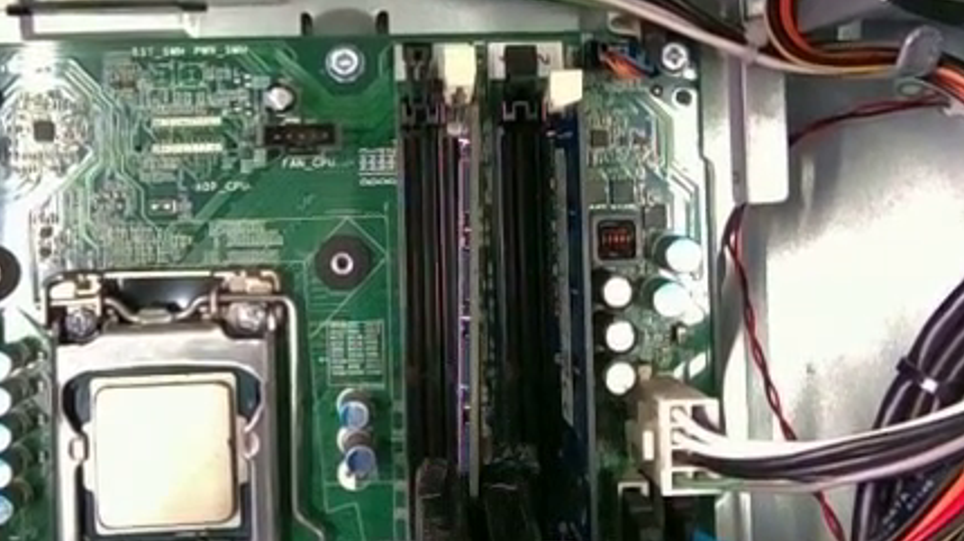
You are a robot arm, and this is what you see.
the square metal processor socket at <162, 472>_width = 30 mm.
